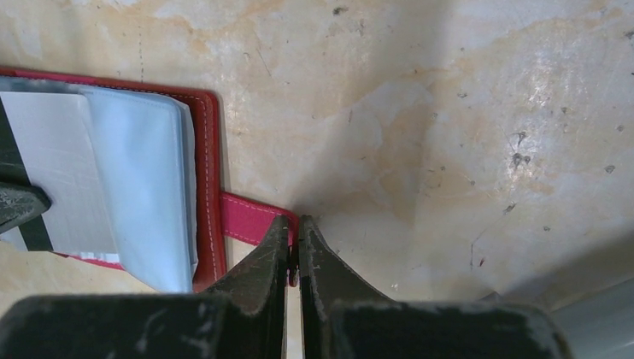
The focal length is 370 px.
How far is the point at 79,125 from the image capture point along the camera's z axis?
0.15m

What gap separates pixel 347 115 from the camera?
128mm

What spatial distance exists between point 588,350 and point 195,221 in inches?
5.69

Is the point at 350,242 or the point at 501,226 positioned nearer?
the point at 501,226

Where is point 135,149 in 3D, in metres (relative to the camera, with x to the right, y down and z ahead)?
(-0.073, -0.012, 0.145)

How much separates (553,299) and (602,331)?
23 mm

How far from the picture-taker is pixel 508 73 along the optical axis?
10.9 centimetres

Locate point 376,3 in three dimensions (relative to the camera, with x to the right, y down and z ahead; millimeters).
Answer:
(18, -54, 111)

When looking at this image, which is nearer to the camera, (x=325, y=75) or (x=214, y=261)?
(x=325, y=75)

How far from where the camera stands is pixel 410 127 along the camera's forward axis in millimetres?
124

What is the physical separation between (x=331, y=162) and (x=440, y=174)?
0.125ft

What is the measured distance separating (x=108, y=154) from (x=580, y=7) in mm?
171

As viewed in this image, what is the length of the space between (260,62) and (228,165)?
45 millimetres

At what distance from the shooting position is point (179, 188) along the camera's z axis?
14.6 centimetres

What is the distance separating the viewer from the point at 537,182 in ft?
0.39

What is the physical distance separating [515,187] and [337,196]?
0.06 metres

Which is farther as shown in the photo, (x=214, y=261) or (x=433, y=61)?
(x=214, y=261)

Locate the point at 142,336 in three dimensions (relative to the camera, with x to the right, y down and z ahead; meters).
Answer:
(-0.015, 0.013, 0.031)

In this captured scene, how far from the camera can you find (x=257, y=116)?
0.14 metres

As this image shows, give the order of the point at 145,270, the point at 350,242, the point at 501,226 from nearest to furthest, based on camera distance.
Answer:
the point at 501,226, the point at 350,242, the point at 145,270

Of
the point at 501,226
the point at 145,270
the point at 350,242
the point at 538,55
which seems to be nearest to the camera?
the point at 538,55

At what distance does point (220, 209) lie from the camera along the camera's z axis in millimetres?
159

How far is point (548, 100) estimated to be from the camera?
0.11 m
